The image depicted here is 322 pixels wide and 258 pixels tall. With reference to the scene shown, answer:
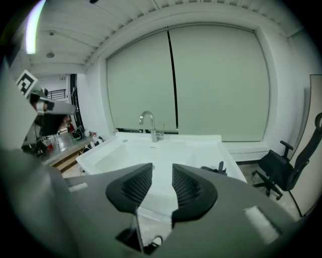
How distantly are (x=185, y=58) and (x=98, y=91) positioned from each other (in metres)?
2.084

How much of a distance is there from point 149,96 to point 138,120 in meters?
0.535

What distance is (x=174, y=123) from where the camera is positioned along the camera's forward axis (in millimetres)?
1255

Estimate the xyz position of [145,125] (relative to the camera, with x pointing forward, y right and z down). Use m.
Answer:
(1.468, -0.338, -0.030)

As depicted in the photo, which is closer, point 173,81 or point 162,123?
point 173,81

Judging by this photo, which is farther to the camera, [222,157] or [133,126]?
[133,126]

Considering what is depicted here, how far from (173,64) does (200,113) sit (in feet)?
2.840

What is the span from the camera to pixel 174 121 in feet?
4.073

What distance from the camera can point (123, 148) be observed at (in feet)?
1.799

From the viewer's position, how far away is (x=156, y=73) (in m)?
1.094

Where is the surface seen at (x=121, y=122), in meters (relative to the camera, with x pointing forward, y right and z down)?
(1.694, -0.998, -0.123)

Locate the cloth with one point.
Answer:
(215, 170)

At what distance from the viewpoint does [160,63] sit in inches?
40.25

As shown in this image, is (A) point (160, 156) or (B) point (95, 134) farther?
(B) point (95, 134)

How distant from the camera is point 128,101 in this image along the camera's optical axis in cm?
144.1

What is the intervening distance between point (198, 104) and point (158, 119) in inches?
27.92

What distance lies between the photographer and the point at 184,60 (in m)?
0.899

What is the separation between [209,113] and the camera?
1011mm
